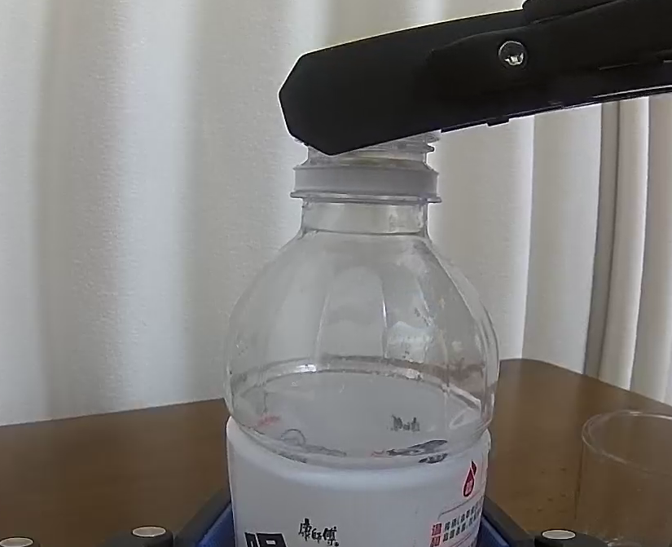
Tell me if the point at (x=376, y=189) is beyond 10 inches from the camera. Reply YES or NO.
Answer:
NO
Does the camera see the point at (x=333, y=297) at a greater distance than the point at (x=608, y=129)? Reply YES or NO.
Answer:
NO
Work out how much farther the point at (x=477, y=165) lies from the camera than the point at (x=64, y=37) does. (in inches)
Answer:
6.8
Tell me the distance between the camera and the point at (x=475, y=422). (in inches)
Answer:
4.4
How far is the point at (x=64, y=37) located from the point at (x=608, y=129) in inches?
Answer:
23.3
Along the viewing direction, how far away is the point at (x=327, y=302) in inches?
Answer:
4.4
